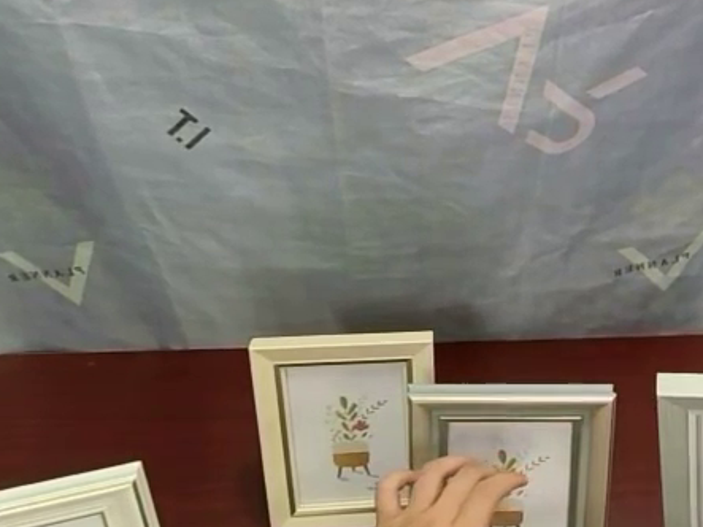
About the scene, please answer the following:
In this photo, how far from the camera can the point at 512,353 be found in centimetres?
85.7

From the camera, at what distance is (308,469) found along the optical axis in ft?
2.113

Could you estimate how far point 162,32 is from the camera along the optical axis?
61.4 cm

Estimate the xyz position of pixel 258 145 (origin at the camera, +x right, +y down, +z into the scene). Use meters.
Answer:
(-0.077, -0.112, 0.665)

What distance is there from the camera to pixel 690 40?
1.903 feet

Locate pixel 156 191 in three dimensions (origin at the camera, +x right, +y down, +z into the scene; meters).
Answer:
(-0.171, -0.072, 0.716)

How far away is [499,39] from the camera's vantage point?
56.8 centimetres

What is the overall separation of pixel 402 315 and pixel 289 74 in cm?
33.5

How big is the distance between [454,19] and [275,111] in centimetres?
17.1

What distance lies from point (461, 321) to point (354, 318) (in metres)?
0.119

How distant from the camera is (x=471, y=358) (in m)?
0.857

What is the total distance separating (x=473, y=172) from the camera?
2.187ft

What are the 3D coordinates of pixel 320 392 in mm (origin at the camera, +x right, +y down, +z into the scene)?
(-23, 116, 620)

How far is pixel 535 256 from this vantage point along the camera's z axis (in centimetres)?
74.7

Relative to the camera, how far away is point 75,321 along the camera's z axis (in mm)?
889
